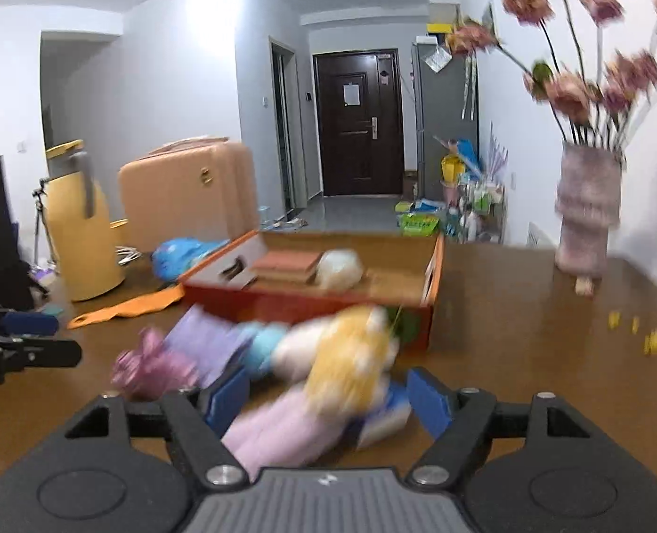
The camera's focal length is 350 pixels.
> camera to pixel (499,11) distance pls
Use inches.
That's 56.8 inches.
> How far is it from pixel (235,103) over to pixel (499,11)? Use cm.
Just about 212.4 centimeters.
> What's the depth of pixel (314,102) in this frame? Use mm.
Roughly 4544 millimeters.
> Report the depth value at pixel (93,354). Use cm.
40.3 centimeters, roughly.
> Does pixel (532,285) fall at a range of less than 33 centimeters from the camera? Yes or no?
no
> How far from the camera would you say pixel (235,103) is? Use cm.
About 264.5 centimeters.
